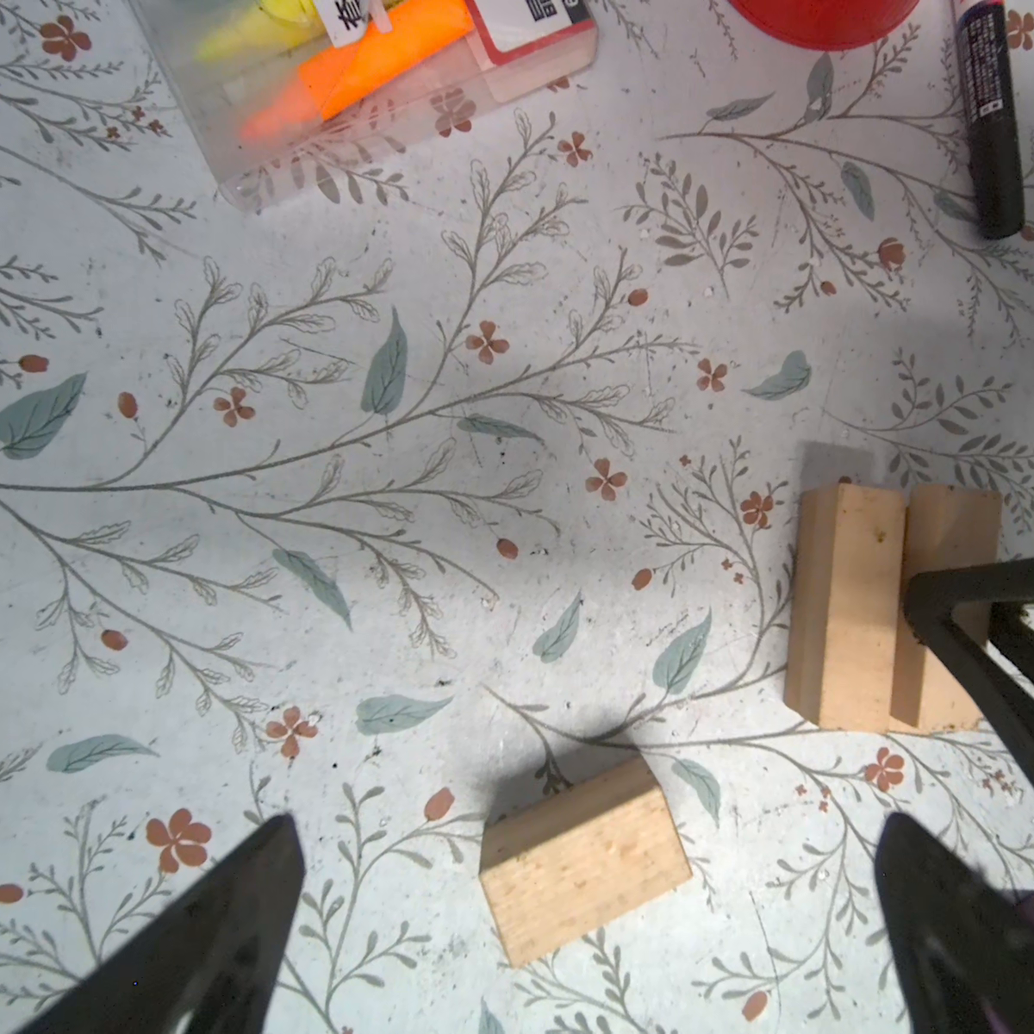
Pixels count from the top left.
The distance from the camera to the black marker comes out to 0.225 metres.
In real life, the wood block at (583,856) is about 0.060 metres long.
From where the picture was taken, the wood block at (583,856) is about 0.179 metres away.
